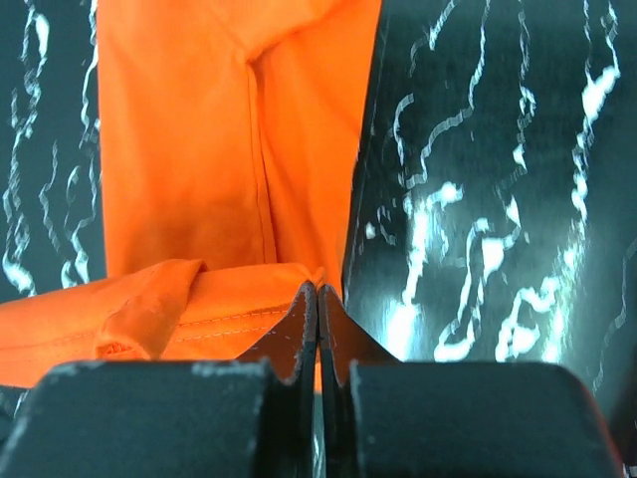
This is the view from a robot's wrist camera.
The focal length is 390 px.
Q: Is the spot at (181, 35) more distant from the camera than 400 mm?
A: No.
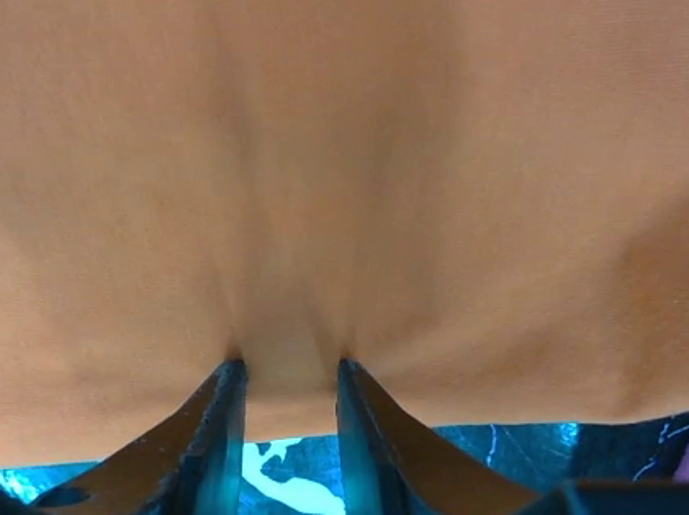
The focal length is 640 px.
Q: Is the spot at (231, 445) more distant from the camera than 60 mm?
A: Yes.
